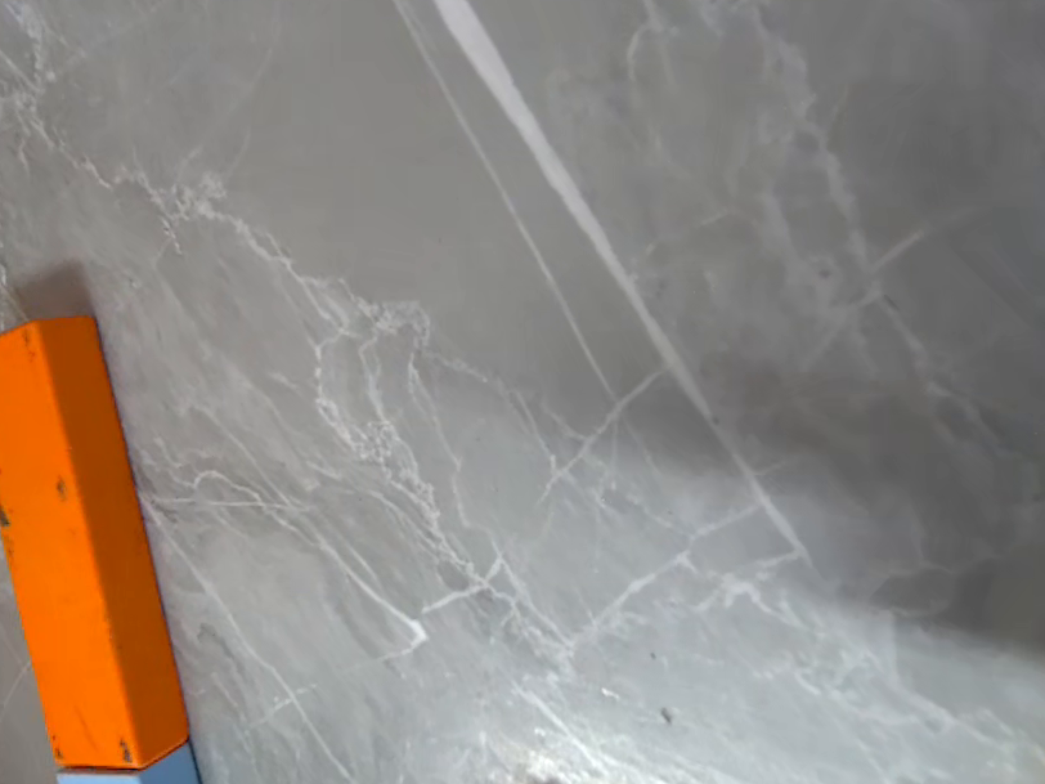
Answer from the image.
how wide is the orange block, more than 3 inches? True or false?
False.
